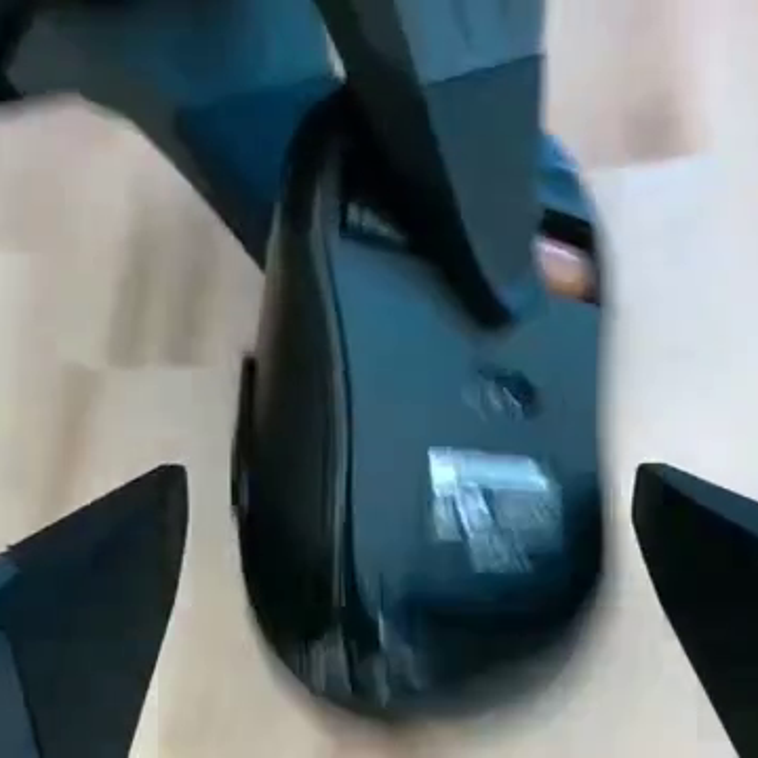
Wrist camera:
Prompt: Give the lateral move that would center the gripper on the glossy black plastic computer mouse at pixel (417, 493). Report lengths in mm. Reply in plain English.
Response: 3 mm to the left, approximately.

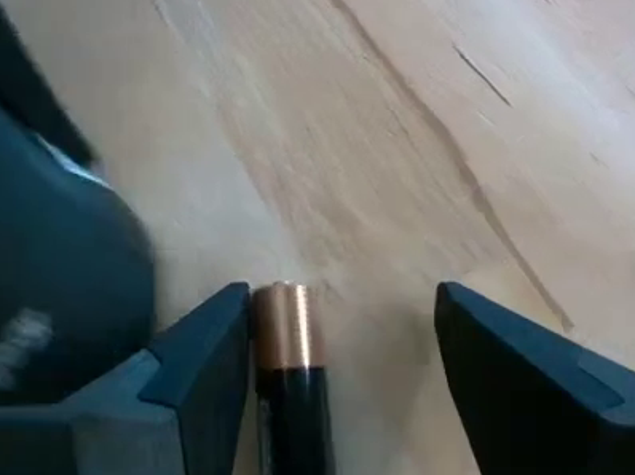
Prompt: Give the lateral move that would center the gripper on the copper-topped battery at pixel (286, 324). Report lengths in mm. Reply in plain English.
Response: 15 mm to the left, approximately.

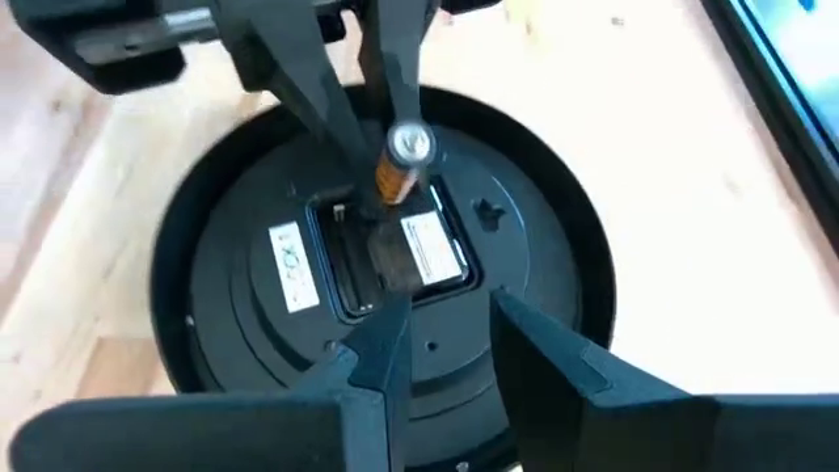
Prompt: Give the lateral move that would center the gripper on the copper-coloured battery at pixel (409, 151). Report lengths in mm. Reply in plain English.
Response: 13 mm to the left, approximately.

